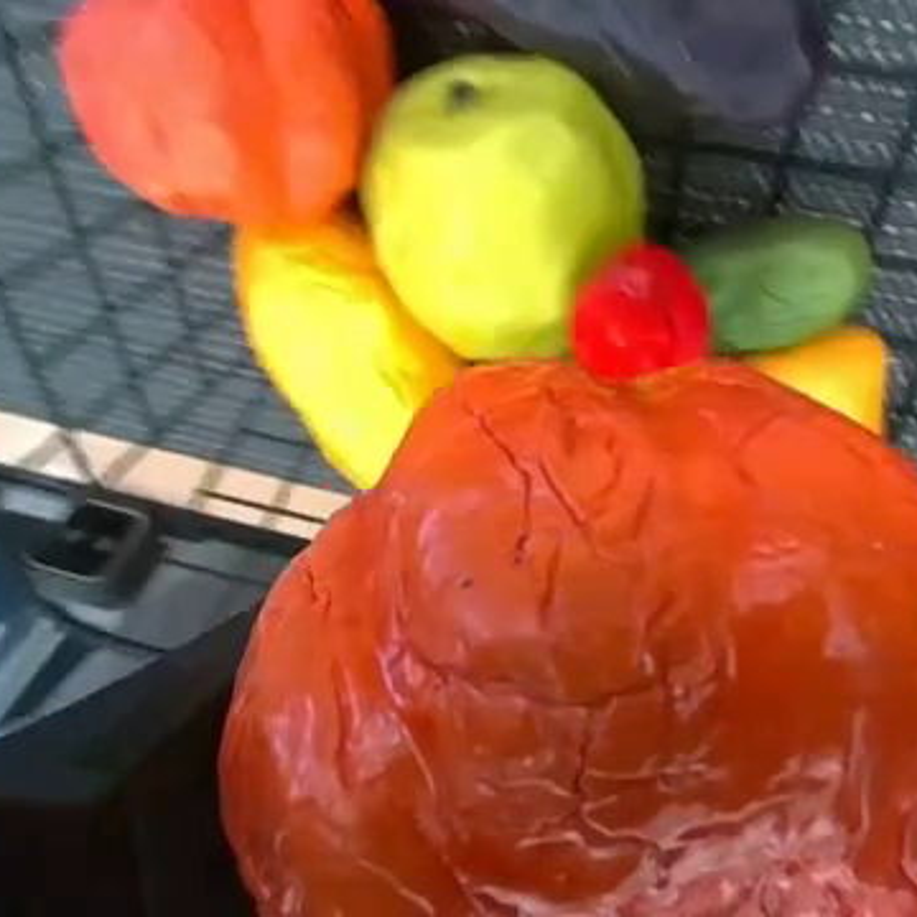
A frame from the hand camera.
### Width of the yellow-green fruit at column 503, row 166 greater than 0.1 m?
nope

